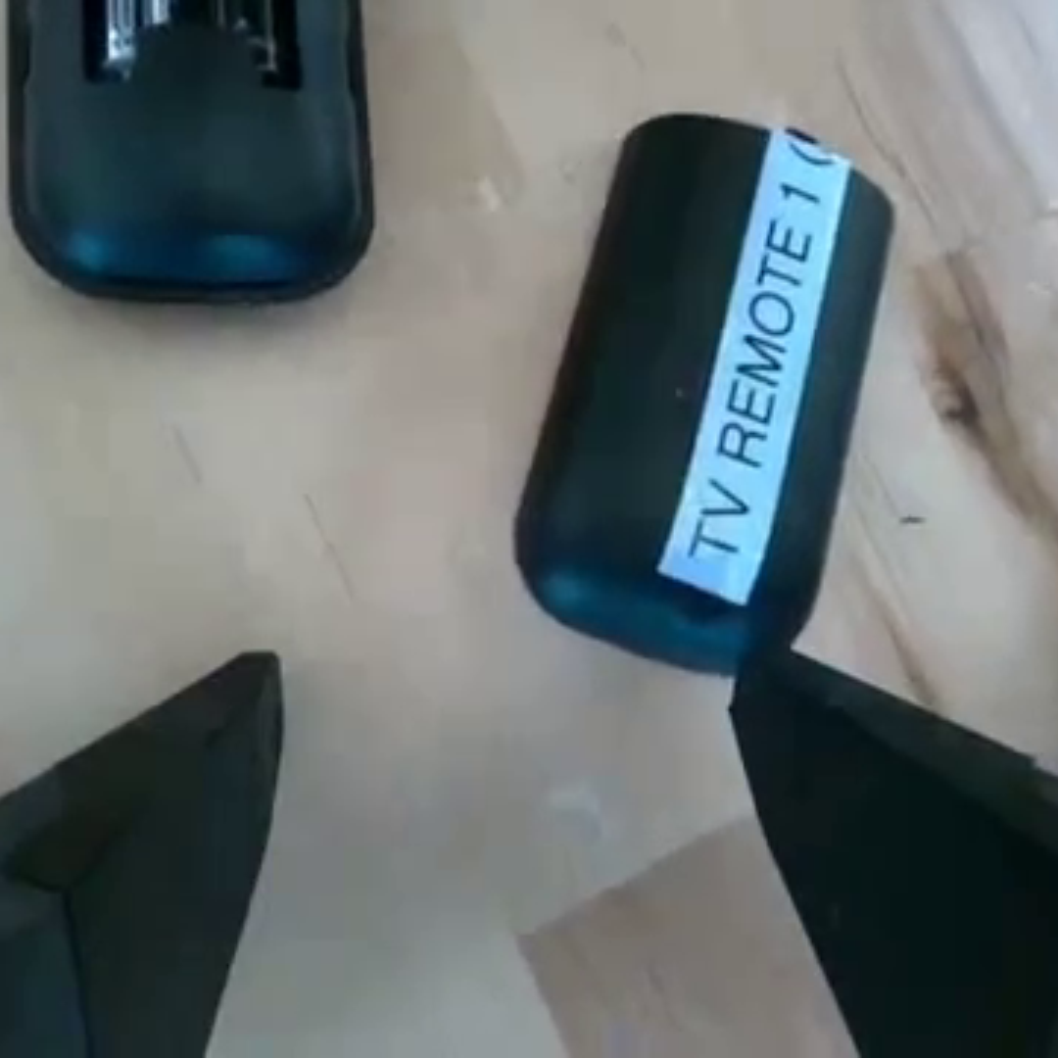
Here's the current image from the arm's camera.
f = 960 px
A grasp on the white label located at (709, 559) requires a jaw opening of about 1.1cm.
